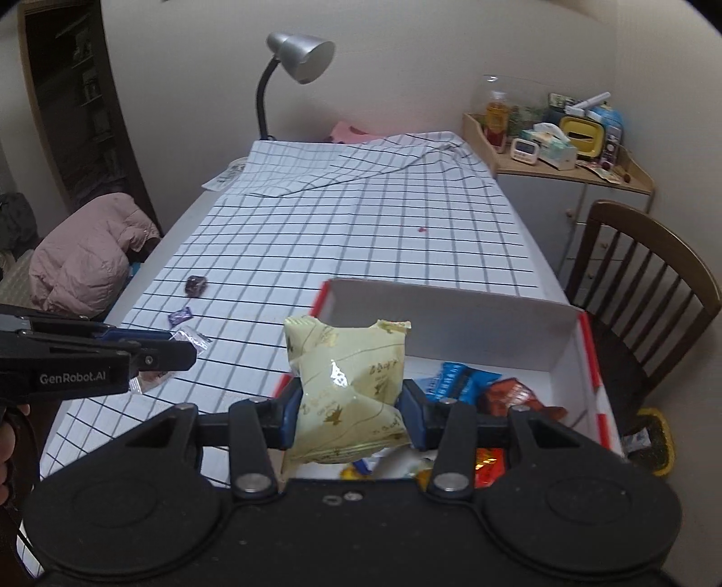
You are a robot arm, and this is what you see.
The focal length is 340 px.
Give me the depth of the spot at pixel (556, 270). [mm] 976 millimetres
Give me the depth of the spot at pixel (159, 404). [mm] 378 millimetres
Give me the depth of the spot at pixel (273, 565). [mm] 37 millimetres
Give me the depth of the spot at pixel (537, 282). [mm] 491 millimetres
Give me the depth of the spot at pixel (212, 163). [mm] 1122 millimetres
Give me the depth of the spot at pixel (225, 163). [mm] 1121 millimetres
